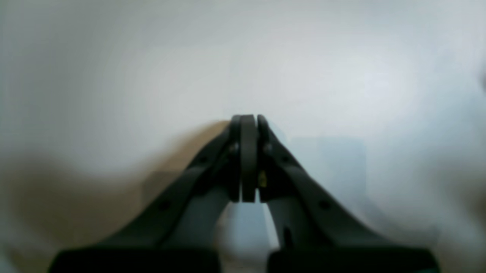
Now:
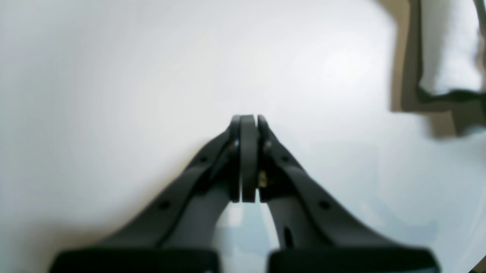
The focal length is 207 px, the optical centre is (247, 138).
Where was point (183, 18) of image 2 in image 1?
[286, 84]
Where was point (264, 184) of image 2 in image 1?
on the gripper
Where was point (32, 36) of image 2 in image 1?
[104, 73]
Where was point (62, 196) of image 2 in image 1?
hidden
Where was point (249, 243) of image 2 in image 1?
out of view
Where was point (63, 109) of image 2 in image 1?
[130, 162]
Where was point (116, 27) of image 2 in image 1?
[206, 81]
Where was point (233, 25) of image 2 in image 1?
[341, 103]
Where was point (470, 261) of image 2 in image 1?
out of view
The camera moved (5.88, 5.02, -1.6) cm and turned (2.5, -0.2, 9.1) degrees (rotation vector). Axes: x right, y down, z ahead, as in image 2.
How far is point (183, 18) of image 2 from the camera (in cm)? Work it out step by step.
Same point in image 1: (286, 84)
Lens distortion: small
Corrected for the turn = (286, 84) rotated by (-2.5, 0.2, -9.1) degrees = (278, 88)
Parallax in x = 278 - 183 = 95 px
Pixels from centre = 278 - 247 = 31 px
Depth = (focal length * move right - pixels from centre * move ahead) / parallax = (207 * 5.88 - 31 * (-1.6)) / 95 = (1217.16 - (-49.6)) / 95 = 1266.76 / 95 = 13.3 cm
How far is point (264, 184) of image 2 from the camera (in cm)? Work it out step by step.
Same point in image 1: it moves with the camera, so can't triangulate
Estimated depth: about 9.9 cm
